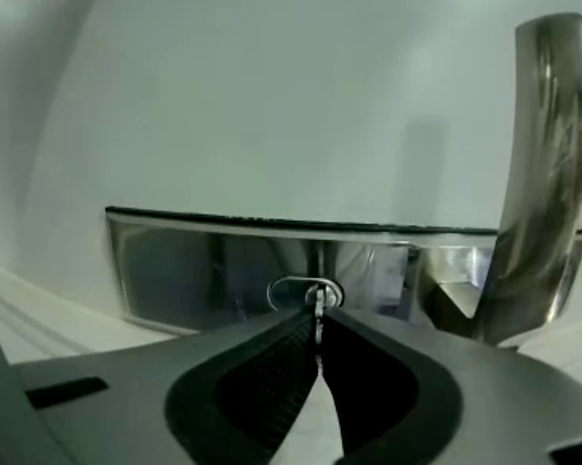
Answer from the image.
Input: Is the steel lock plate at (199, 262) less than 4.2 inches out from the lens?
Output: no
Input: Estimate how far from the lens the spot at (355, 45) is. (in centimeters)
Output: 10.1 centimeters
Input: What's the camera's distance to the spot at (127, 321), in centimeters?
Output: 16.5 centimeters
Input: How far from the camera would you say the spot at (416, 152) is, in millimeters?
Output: 115 millimeters
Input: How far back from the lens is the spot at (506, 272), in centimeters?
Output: 6.6 centimeters
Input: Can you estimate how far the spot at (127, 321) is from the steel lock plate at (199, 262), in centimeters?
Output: 8.7 centimeters
